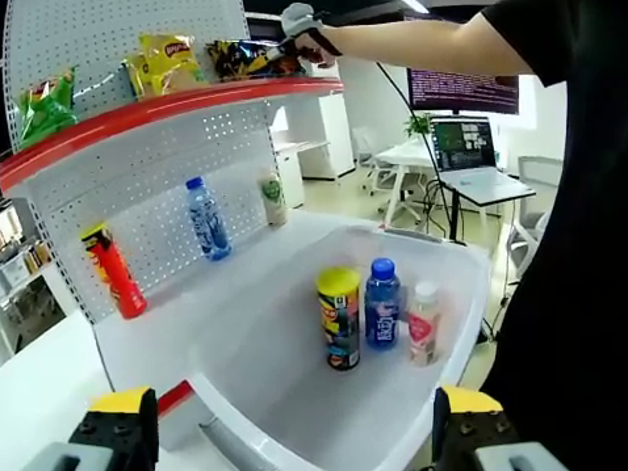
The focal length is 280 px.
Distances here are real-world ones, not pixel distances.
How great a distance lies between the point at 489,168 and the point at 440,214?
1.92m

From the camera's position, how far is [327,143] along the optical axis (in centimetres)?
418.3

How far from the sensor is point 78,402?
424 millimetres

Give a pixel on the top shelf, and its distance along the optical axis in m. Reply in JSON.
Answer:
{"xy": [128, 117], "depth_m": 0.281}

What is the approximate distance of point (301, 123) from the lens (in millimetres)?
4496

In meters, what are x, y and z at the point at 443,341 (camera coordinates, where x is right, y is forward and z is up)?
(0.250, 0.458, -0.195)

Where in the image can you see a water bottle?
[208,218]

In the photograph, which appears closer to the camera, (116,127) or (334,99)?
(116,127)

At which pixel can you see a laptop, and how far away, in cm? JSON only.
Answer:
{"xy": [467, 150], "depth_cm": 95.6}

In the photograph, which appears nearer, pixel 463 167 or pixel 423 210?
pixel 463 167

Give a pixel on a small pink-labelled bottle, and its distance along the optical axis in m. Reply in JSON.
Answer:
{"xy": [425, 323], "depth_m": 0.425}

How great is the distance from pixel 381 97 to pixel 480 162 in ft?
13.36

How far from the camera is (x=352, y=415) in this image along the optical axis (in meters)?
0.41

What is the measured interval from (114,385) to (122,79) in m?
0.65

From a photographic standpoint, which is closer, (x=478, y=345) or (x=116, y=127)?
(x=116, y=127)

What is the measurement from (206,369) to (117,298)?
0.29m

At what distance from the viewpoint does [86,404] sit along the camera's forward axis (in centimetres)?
42.4

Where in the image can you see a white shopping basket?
(259, 459)

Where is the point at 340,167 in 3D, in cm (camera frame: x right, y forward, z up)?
(47.3, 469.7, 118.5)

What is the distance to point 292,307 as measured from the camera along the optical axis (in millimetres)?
462

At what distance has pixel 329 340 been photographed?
470 millimetres

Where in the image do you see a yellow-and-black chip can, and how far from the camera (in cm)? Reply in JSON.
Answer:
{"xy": [339, 318], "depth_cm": 43.1}

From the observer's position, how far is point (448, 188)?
895 millimetres
